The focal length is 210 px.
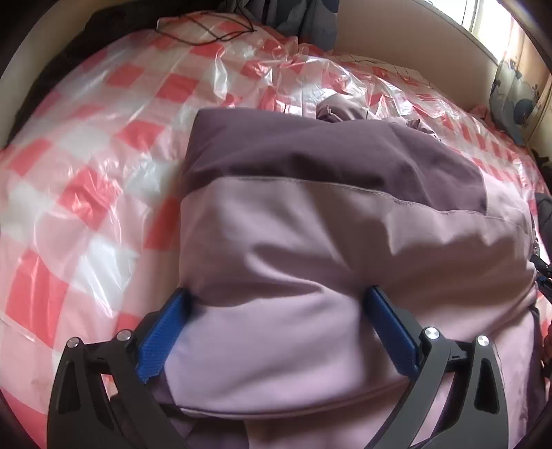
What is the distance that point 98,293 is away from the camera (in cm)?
10.2

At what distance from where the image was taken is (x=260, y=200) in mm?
114

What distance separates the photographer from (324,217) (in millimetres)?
116

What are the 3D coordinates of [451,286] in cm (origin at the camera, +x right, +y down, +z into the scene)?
(13.0, 4.2, 11.3)

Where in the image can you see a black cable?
(217,39)

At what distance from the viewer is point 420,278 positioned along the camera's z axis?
0.117 m

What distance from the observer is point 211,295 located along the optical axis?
0.365ft

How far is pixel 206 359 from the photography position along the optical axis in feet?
0.309

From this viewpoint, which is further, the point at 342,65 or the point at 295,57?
the point at 342,65

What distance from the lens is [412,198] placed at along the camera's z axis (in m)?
0.122

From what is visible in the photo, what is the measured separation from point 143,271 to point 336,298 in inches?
5.25

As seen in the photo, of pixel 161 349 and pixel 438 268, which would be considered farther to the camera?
pixel 438 268

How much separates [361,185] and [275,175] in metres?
0.052

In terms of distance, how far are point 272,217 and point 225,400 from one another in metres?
0.106

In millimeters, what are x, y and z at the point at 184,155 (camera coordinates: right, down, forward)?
(-96, -78, 198)

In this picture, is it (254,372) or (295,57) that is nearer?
(254,372)

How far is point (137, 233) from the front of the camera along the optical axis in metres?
0.143

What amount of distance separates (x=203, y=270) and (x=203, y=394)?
72mm
